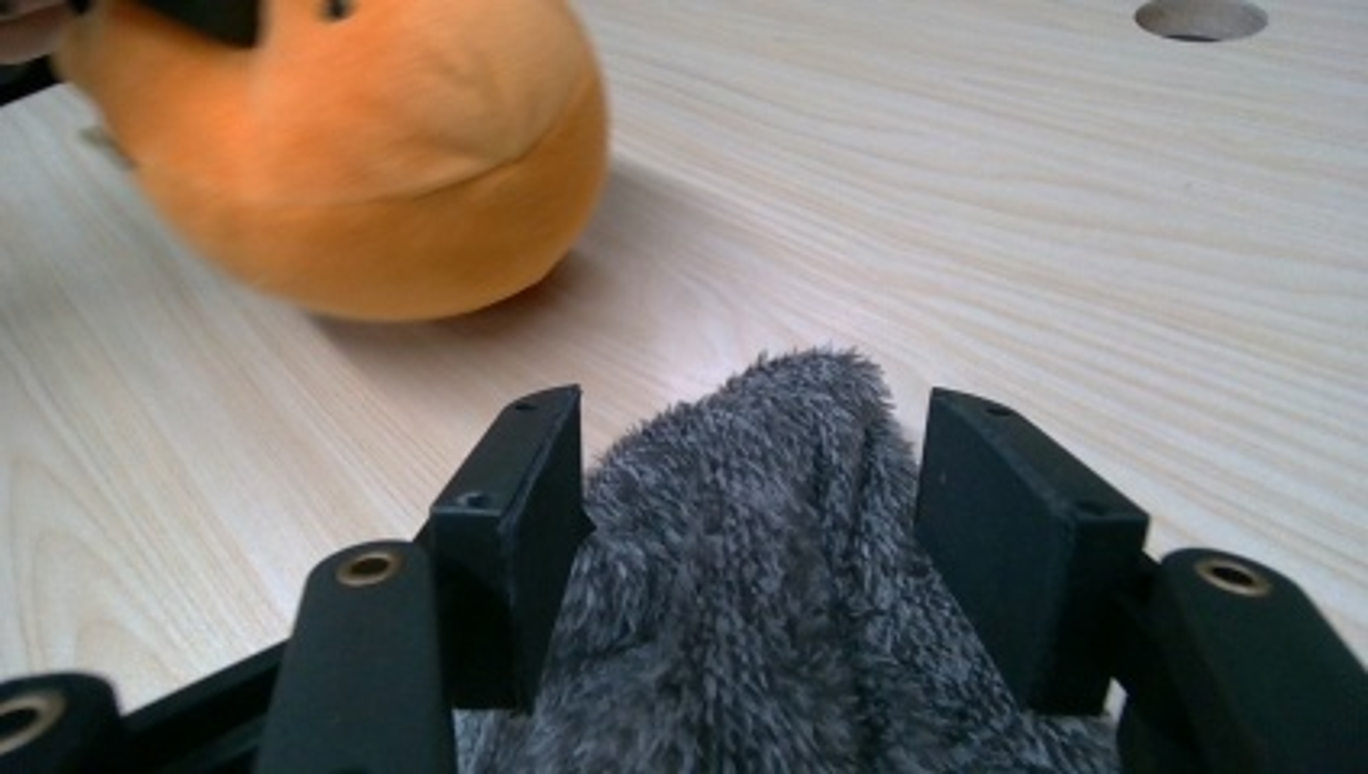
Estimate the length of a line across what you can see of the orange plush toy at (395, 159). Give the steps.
Real span ≈ 12.5 cm
Endpoints: (130, 159), (604, 159)
Span in the image = 604 − 130 = 474 px
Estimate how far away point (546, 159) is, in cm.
18.4
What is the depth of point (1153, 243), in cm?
21.6
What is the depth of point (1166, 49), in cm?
29.2
